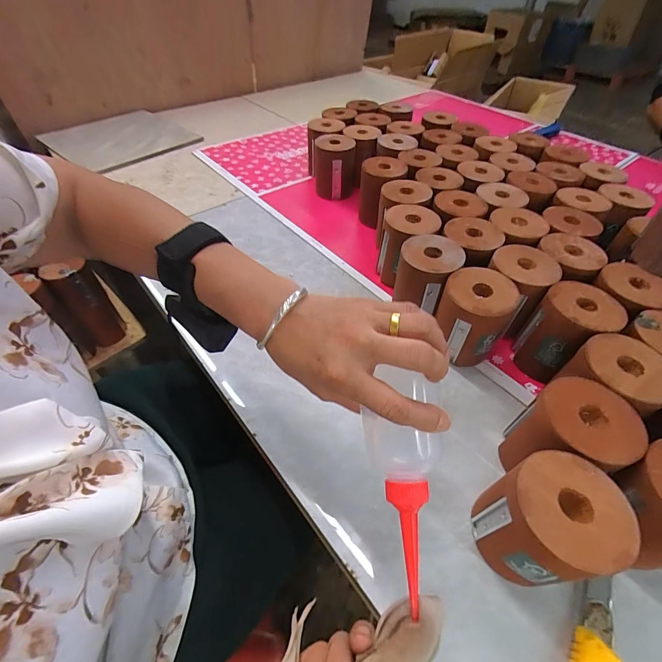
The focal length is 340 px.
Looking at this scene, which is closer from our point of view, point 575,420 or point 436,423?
point 436,423

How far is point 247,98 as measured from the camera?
114.5 cm

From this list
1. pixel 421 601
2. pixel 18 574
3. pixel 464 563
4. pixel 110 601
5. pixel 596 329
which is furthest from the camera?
pixel 596 329

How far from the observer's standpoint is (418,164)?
2.032 feet

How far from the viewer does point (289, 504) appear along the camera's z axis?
428 mm

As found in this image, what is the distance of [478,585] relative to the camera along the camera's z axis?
290 mm

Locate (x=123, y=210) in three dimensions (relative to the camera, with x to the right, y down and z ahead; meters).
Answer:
(-0.168, -0.097, 0.273)

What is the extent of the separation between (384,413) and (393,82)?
1.65 metres

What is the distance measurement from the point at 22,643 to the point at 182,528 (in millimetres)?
180

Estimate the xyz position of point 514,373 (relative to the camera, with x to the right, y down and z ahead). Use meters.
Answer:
(0.235, 0.055, 0.433)

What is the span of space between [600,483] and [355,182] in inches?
25.37

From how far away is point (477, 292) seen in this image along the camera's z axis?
38.7 cm

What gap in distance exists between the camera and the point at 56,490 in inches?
7.09

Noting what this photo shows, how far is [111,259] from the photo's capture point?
0.29 meters

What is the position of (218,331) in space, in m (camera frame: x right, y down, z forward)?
(-0.097, 0.001, 0.292)

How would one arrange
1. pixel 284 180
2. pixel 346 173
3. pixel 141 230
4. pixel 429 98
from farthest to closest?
pixel 429 98 → pixel 284 180 → pixel 346 173 → pixel 141 230

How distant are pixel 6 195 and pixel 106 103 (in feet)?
3.30

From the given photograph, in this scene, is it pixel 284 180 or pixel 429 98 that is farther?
pixel 429 98

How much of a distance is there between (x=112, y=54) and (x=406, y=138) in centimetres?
84.8

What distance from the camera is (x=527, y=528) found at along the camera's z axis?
0.23 metres

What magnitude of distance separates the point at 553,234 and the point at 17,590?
0.61 m

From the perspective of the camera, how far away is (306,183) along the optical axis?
0.76m

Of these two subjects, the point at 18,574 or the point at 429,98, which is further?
the point at 429,98
